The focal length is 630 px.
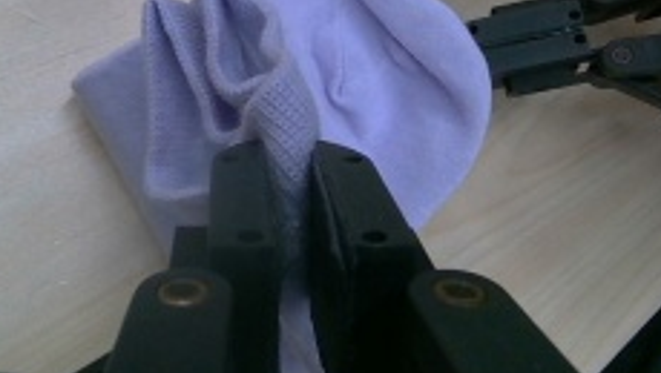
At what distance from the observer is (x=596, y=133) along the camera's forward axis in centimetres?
24.6

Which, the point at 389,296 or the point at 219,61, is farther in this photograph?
the point at 219,61

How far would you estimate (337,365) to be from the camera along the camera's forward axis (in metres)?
0.079

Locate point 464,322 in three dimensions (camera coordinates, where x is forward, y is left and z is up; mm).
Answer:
(66, -13, -13)

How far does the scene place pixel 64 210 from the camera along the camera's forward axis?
148 millimetres

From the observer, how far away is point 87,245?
0.150 m

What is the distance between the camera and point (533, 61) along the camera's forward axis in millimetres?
188

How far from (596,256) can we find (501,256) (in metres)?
0.042

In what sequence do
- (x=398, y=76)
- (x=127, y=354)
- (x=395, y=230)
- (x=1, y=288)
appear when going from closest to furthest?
(x=127, y=354)
(x=395, y=230)
(x=1, y=288)
(x=398, y=76)

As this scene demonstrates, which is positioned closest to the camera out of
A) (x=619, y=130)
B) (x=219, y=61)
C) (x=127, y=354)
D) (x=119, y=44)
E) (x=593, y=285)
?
(x=127, y=354)

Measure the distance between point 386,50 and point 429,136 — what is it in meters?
0.029

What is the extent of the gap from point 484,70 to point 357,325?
0.399 feet

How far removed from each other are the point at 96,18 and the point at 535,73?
0.417 ft

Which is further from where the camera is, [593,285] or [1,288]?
[593,285]

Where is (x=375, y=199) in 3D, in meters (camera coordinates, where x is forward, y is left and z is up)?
(0.086, -0.006, -0.002)

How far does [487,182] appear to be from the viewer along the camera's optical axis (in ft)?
0.711

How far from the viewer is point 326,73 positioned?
0.610ft

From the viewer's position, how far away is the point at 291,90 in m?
0.094

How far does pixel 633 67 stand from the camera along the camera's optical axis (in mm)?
185

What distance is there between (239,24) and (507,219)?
136 mm

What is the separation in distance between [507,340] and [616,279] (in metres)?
0.194

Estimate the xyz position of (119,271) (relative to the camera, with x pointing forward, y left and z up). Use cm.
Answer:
(15.3, 5.3, -2.2)

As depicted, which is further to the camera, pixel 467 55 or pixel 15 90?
pixel 467 55
